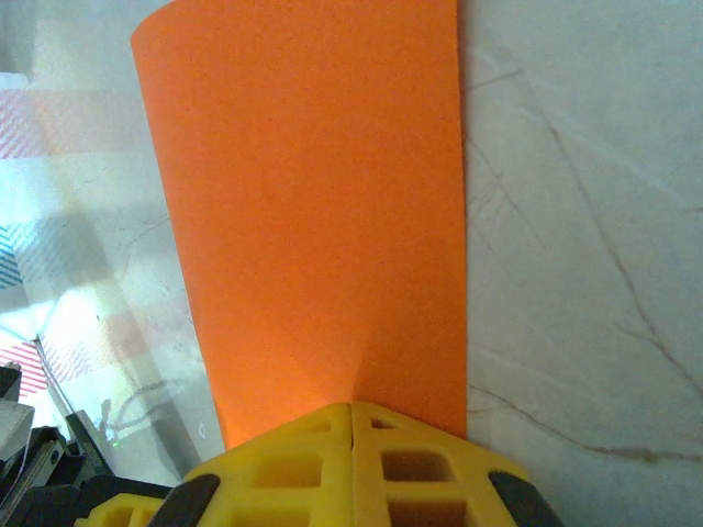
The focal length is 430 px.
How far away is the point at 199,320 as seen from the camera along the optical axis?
0.138 meters

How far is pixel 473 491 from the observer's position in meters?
0.059

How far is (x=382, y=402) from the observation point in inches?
3.36

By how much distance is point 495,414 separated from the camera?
6.8 centimetres

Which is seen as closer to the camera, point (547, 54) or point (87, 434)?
point (547, 54)

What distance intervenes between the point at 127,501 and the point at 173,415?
3.7 cm

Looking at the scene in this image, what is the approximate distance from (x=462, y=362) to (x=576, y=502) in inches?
0.97

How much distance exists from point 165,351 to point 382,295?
138mm

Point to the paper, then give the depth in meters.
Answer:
(319, 219), 0.083 meters

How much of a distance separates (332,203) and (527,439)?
0.165 ft

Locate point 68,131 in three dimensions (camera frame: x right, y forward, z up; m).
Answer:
(-0.135, 0.207, 0.065)

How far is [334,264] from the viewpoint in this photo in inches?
3.29

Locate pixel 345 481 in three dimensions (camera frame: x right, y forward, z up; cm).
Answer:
(0.0, 6.2, -3.1)

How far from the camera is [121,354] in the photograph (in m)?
0.244

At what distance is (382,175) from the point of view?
0.228 feet

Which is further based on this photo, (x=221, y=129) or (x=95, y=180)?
(x=95, y=180)

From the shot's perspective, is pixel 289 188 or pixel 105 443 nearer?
pixel 289 188

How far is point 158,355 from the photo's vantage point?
191 mm
